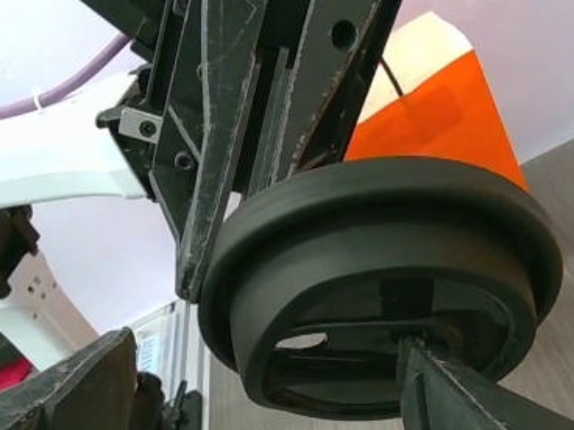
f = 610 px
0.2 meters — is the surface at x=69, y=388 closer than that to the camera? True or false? true
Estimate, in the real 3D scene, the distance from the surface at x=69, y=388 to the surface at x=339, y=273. The distance is about 5.3 centimeters.
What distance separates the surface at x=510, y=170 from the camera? 56.0 centimeters.
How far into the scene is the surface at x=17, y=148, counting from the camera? Close to 36.5 centimeters.
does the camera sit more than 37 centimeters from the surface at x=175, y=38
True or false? false
